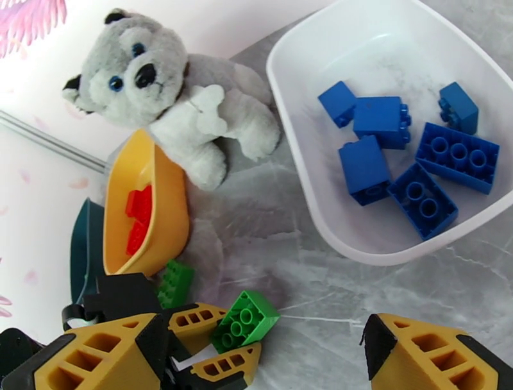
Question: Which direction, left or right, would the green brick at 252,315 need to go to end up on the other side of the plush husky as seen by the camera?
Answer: left

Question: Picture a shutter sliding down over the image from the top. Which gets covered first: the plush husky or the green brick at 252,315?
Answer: the plush husky

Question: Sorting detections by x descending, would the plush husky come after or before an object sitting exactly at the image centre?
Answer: after

